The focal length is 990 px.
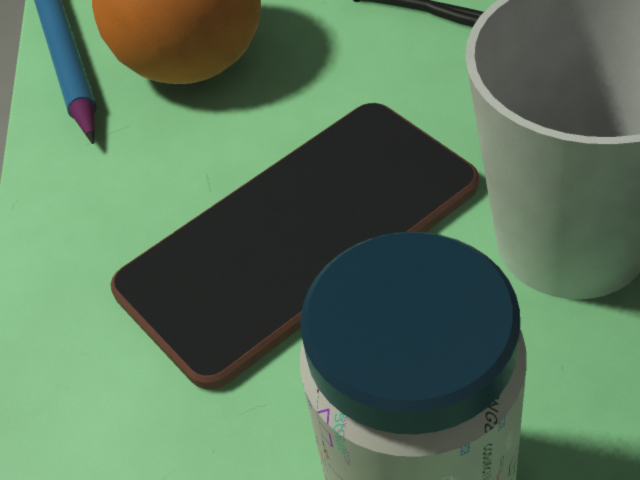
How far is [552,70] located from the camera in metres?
0.375

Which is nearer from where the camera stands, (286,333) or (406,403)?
(406,403)

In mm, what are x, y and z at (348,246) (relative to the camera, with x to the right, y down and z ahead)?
(12, 3, 399)

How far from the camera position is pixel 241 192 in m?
0.424

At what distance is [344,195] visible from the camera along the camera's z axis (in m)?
0.417

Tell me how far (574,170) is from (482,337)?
0.091m

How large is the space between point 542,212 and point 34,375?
20.3cm

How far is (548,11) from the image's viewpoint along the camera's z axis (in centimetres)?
35.8

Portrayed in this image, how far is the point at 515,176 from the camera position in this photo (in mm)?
333

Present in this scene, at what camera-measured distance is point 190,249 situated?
407 mm

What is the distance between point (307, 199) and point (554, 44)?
11.9 cm

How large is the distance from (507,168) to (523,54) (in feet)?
0.185

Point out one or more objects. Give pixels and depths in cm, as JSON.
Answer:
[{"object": "jar", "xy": [414, 362], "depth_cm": 24.2}]

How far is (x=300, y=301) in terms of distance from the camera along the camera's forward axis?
0.384 metres

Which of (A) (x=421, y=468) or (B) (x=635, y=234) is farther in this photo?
(B) (x=635, y=234)

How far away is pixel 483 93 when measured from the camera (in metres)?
0.318

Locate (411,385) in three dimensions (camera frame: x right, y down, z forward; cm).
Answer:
(2.2, 3.5, 23.8)

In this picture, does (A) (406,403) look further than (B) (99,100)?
No
